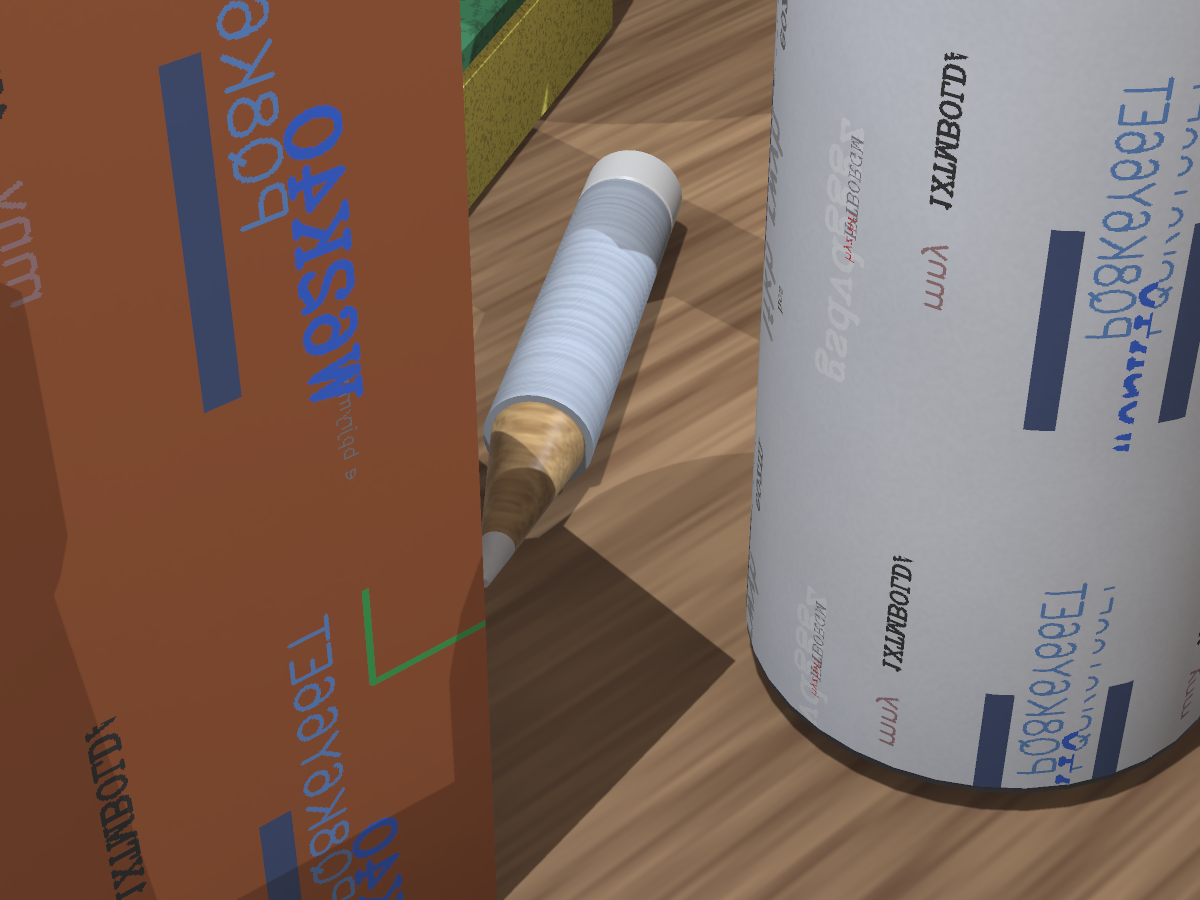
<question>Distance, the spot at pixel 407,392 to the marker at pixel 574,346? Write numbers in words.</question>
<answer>twelve centimetres</answer>
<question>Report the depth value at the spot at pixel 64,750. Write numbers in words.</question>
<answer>twenty-two centimetres</answer>
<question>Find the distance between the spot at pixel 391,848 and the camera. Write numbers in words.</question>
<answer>twenty-six centimetres</answer>
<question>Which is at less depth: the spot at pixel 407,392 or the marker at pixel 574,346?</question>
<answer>the spot at pixel 407,392</answer>
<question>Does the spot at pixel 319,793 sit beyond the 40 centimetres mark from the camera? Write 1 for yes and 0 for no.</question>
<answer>0</answer>
